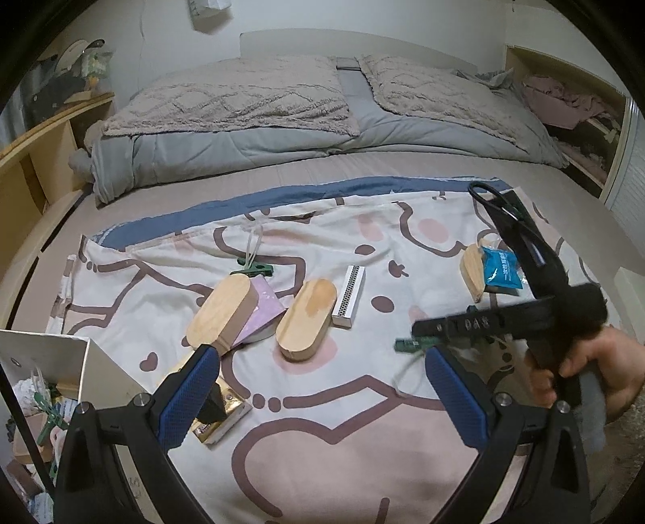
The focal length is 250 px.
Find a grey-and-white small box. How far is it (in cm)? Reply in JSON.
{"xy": [349, 296], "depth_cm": 25.0}
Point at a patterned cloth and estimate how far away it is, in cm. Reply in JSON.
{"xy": [363, 403], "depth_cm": 19.1}
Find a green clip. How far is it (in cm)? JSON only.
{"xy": [252, 268], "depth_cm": 29.1}
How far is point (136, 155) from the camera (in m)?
0.42
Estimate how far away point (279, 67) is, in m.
0.57
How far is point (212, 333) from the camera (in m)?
0.21
